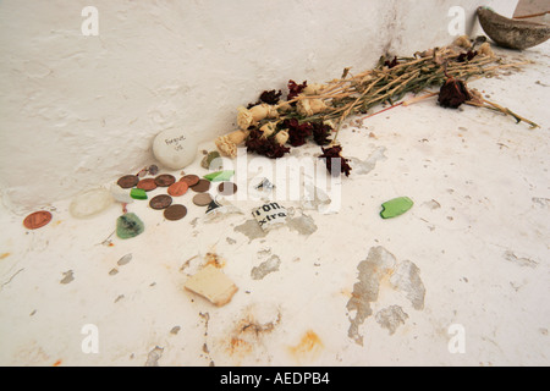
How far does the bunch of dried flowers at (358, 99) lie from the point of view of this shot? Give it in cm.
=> Depth: 38.7 cm.
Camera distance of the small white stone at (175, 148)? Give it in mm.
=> 303 mm.
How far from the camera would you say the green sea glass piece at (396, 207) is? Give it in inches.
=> About 10.9 in.
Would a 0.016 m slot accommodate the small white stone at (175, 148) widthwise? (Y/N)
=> N
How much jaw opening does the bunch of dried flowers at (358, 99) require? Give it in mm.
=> Probably around 112 mm.
